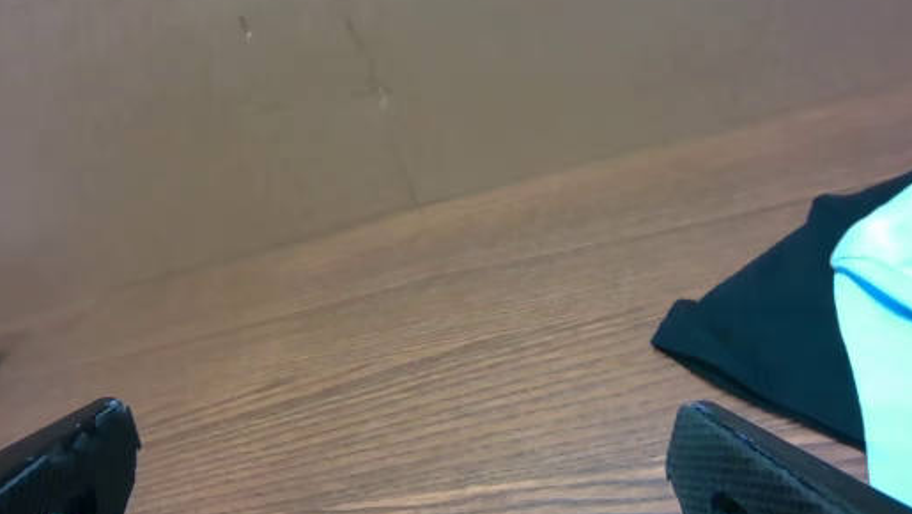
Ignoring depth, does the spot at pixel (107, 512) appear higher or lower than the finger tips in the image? Lower.
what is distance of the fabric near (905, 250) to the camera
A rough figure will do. 316 mm.
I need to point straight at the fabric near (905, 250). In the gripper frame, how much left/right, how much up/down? 278 mm right / 76 mm down.
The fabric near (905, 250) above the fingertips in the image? Yes.
